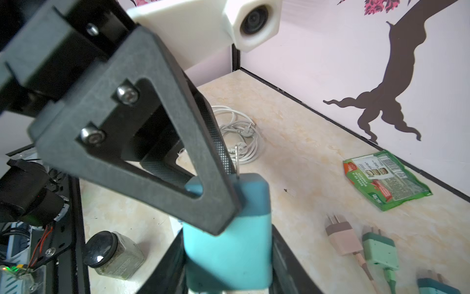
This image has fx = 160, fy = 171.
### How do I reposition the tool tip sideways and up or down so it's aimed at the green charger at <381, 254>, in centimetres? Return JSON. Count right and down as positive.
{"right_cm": 27, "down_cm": 21}

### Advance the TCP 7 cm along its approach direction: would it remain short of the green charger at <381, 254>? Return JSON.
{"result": true}

